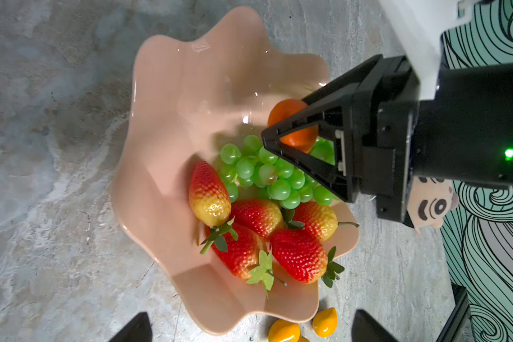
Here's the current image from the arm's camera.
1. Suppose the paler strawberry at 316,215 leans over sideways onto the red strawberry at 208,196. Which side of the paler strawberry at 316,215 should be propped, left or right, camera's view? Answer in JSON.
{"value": "left"}
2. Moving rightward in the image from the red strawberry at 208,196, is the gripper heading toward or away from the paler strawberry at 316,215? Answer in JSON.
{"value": "toward"}
